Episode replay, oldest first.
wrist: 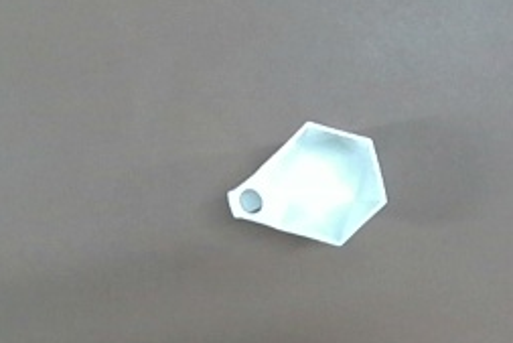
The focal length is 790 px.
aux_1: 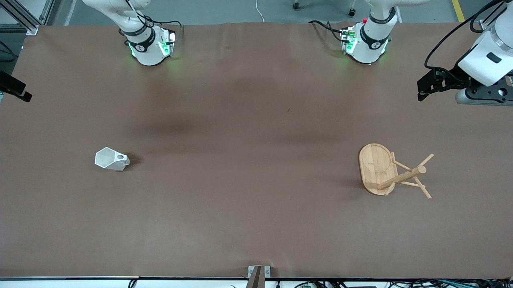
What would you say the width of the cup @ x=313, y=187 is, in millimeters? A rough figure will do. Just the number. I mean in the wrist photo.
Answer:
96
